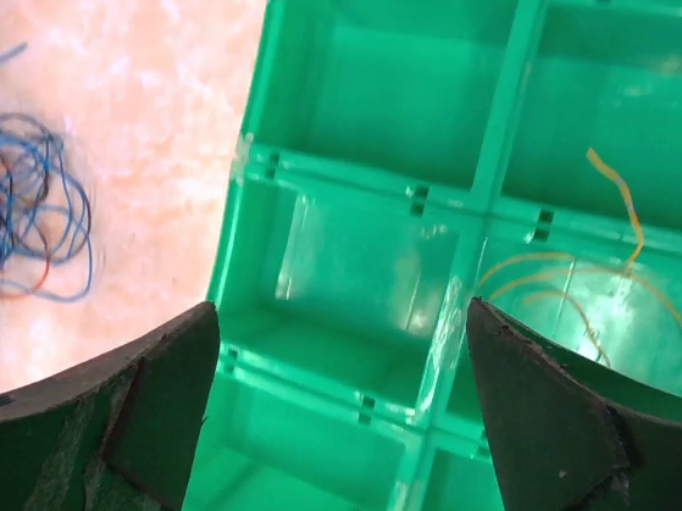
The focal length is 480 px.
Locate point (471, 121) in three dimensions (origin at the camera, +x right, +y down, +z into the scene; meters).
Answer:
(0.087, -0.090, 0.314)

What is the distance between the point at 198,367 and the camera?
0.422 feet

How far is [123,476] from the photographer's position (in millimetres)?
88

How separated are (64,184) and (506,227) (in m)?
0.379

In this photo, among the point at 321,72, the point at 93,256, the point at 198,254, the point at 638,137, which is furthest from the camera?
the point at 93,256

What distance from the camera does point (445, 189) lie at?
24.8 cm

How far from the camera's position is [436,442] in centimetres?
26.2

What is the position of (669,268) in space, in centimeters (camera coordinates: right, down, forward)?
(15.9, 0.7, 22.5)

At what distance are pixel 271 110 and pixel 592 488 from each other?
299mm

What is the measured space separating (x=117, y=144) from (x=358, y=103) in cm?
21.1

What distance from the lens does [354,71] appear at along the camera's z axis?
0.338 meters

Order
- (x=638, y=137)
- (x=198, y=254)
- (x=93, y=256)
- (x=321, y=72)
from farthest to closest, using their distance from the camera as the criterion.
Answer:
(x=93, y=256) → (x=198, y=254) → (x=321, y=72) → (x=638, y=137)

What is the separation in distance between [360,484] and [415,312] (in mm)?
138

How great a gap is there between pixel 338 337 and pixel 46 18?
374 mm

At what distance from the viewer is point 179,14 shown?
0.379 metres

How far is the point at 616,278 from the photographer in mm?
300

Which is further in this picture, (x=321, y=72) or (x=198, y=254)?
(x=198, y=254)

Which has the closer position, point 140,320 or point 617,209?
point 617,209

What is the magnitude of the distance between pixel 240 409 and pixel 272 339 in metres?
0.099

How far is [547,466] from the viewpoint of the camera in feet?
0.300

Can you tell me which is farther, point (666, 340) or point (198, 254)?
point (198, 254)

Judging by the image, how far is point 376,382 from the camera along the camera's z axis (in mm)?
284

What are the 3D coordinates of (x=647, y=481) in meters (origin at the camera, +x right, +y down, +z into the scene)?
(0.040, 0.029, 0.061)
